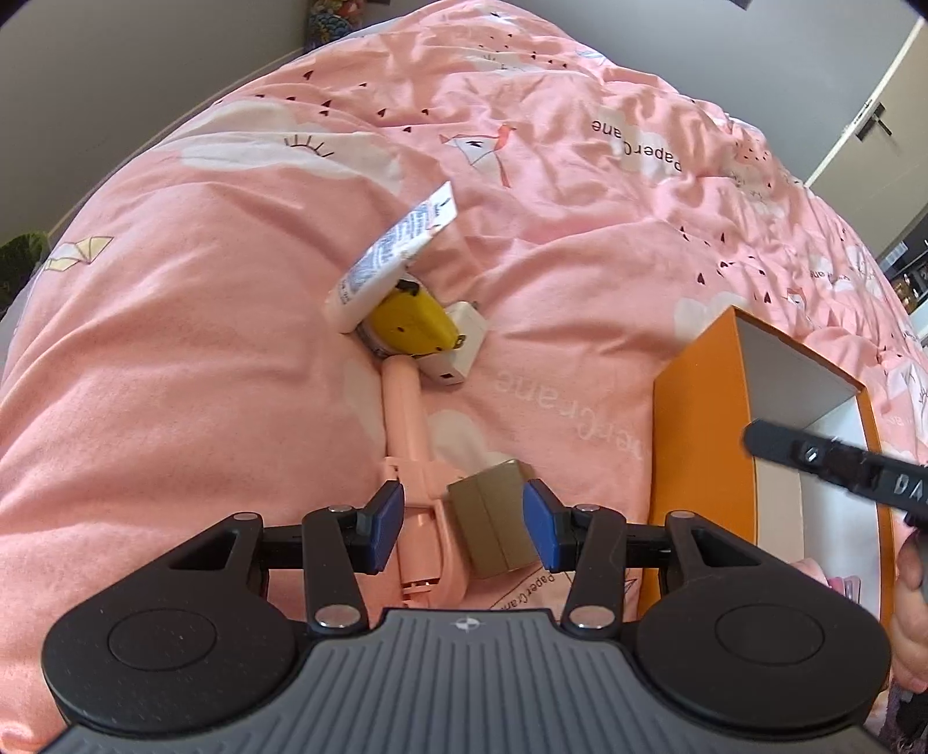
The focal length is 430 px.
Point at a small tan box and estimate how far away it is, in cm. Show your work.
Position in the image: (493, 534)
Endpoints: (483, 470), (519, 569)
Span in the image = √((519 - 483)² + (569 - 470)²) = 105 px
Physical span ≈ 5.8 cm
Distance = focal length · physical span / span in the image = 430 · 5.8 / 105 = 23.8 cm
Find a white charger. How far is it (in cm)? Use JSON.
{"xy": [459, 354], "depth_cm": 31.5}
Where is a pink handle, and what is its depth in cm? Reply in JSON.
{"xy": [406, 430], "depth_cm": 28.9}
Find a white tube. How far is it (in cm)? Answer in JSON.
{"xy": [395, 261], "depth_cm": 24.2}
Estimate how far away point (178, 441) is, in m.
0.136
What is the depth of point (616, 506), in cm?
29.3
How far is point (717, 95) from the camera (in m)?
1.397
